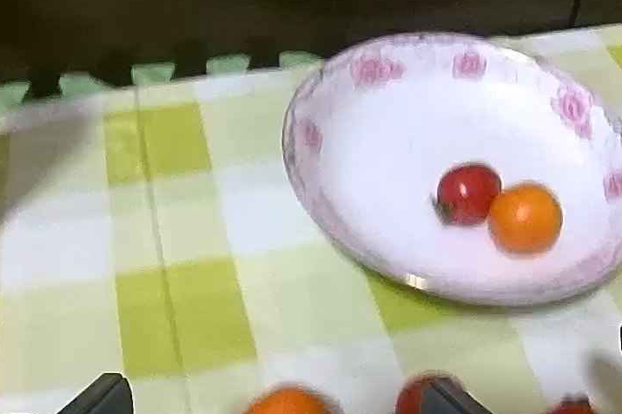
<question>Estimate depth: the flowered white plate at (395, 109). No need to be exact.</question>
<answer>14 in.</answer>
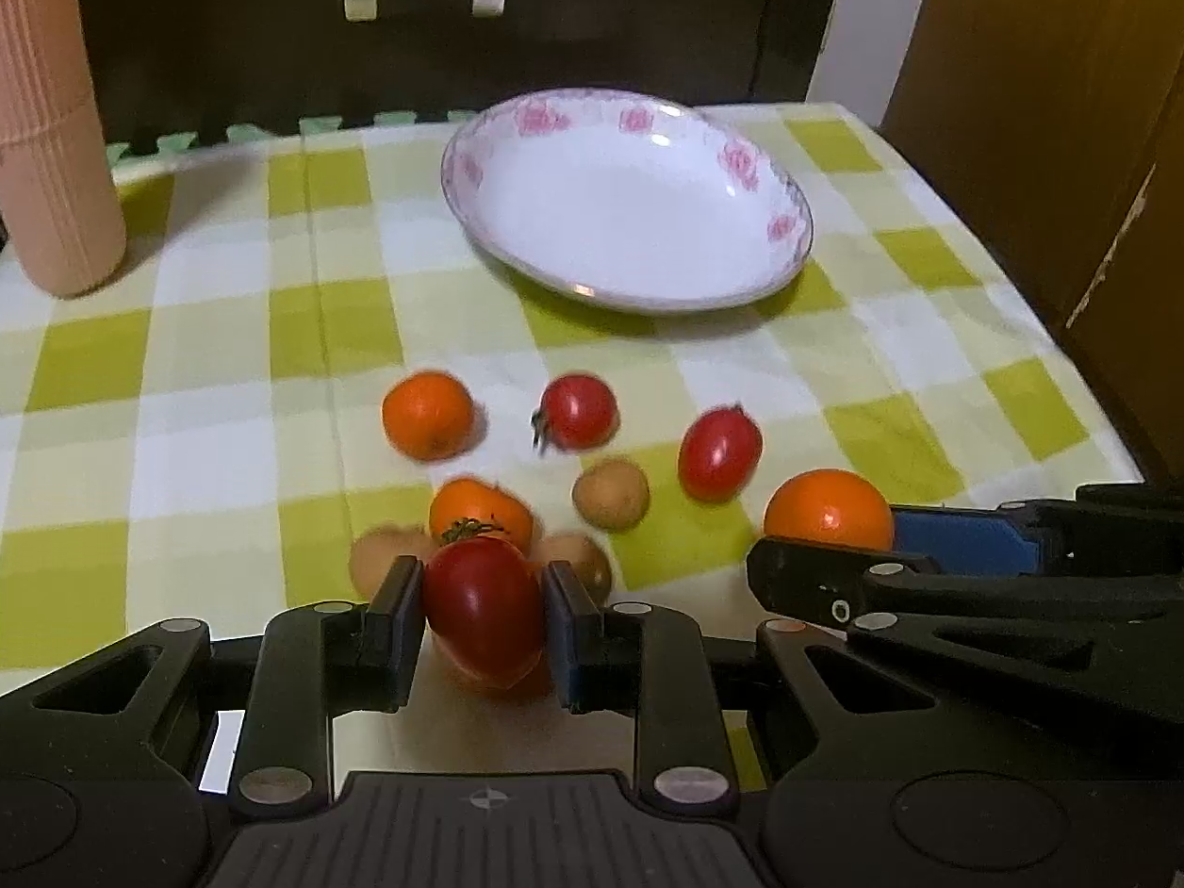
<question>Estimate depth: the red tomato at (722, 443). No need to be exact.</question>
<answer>9 in.</answer>
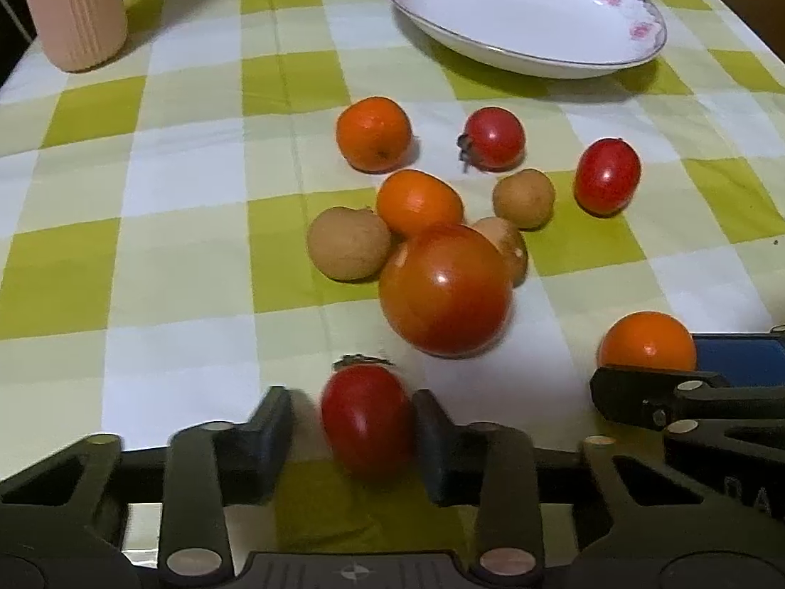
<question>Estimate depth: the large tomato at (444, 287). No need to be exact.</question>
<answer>6 in.</answer>
